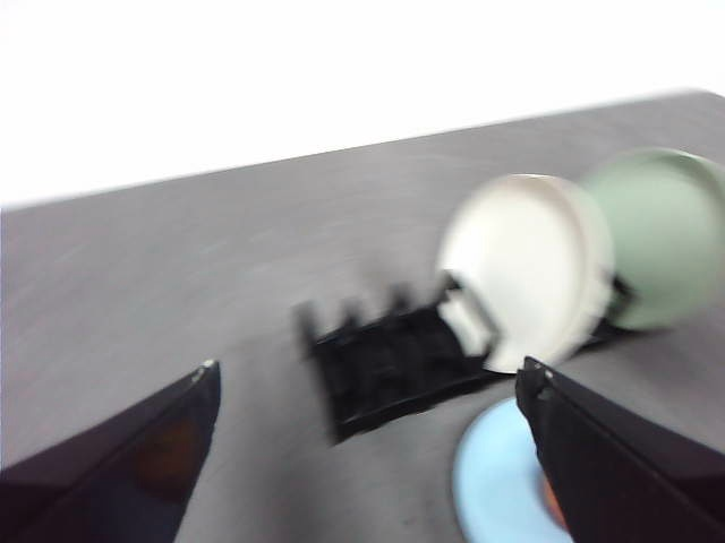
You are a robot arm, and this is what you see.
1. gripper has to go right for the plate rack at (x=391, y=368)?
yes
